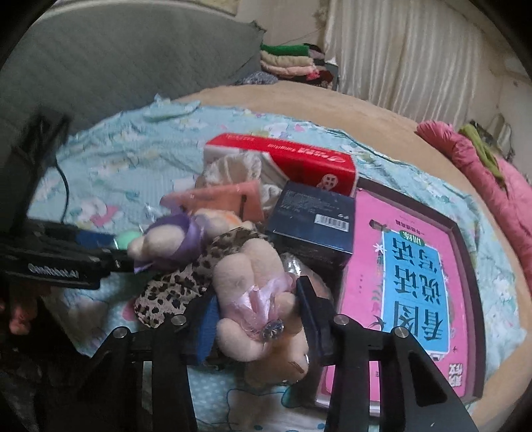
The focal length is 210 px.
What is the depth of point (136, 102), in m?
0.559
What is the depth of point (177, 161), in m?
0.334
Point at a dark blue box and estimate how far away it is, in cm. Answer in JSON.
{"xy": [311, 222], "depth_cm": 16.7}
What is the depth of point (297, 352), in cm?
10.8
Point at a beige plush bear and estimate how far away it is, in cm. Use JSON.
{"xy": [274, 353], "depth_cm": 10.8}
